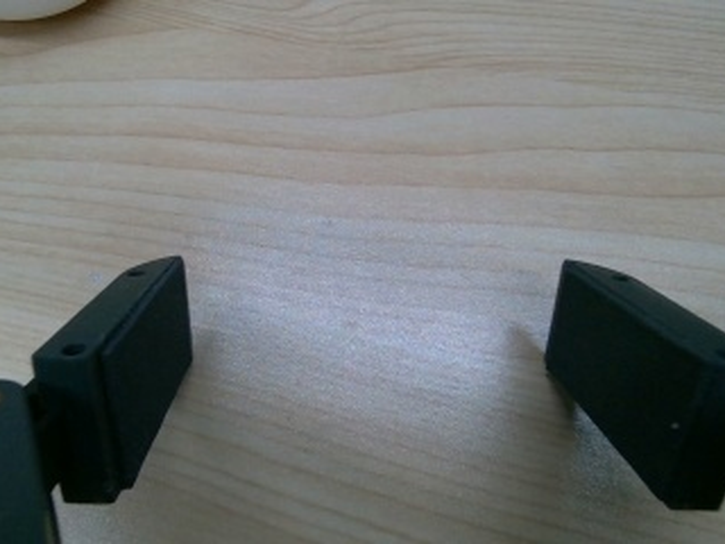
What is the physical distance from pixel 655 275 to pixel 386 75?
0.087m

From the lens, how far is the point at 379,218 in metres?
0.120

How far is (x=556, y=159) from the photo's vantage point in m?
0.133

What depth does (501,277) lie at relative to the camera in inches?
4.54

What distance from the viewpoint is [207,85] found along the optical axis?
137mm

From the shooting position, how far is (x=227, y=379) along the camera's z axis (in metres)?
0.099

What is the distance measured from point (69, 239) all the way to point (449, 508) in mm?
102

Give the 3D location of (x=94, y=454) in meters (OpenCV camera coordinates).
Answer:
(-0.035, 0.024, 0.061)

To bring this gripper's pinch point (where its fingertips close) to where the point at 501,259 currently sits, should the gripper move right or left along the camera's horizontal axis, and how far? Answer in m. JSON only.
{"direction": "right", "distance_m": 0.032}

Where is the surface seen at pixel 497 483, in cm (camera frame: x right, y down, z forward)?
(2.5, 4.0, 9.5)

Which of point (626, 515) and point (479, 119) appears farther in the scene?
point (479, 119)

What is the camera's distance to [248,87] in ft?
0.453

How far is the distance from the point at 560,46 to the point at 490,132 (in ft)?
0.145

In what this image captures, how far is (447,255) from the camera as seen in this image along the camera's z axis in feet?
0.384

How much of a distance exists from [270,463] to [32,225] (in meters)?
0.081

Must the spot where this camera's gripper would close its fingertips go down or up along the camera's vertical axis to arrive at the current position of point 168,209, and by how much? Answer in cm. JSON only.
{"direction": "up", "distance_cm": 2.2}

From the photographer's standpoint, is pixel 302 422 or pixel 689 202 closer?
pixel 302 422

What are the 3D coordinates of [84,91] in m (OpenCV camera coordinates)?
(-0.079, -0.051, 0.134)

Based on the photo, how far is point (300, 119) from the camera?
0.438 ft

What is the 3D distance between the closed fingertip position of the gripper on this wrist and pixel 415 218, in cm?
2.4

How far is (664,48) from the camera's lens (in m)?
0.156

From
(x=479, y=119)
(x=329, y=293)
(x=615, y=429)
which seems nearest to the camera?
(x=615, y=429)

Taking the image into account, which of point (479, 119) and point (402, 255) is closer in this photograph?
point (402, 255)

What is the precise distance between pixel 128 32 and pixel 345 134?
0.078 meters

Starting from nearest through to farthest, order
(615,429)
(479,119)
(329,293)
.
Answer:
(615,429), (329,293), (479,119)

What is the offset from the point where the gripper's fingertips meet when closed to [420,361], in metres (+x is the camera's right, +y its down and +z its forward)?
(0.011, 0.012, -0.008)

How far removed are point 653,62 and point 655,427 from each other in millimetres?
127
